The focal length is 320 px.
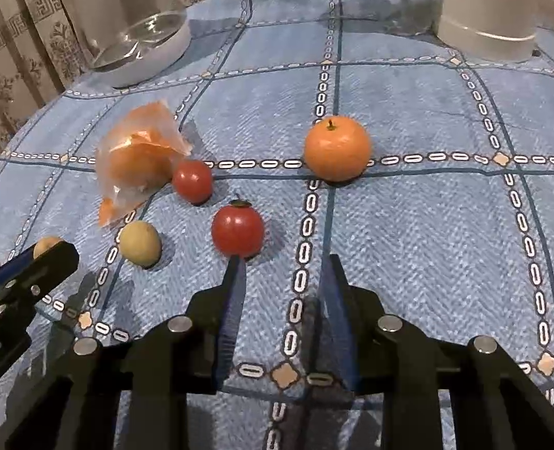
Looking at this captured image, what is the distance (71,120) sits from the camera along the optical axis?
1.040 ft

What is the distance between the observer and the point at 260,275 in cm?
16.8

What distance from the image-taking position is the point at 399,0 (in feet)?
0.927

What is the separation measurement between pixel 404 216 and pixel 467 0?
24.2cm

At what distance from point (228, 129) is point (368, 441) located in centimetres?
22.7

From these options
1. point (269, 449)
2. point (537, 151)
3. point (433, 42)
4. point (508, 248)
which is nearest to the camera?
point (269, 449)

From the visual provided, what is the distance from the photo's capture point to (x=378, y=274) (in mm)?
152

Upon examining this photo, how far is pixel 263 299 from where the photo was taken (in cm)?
15.9

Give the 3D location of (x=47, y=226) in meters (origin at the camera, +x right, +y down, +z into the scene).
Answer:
(-0.200, 0.008, 0.225)

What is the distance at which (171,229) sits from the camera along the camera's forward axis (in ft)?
0.654

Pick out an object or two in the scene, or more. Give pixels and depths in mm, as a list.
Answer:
- counter (465, 239): 148 mm

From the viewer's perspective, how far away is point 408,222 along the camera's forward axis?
0.537ft

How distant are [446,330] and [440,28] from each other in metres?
0.313

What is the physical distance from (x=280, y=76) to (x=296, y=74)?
0.015m

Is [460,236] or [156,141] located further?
[156,141]

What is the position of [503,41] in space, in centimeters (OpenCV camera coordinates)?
(22.8, -17.4, 21.5)

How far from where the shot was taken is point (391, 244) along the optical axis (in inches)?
6.27
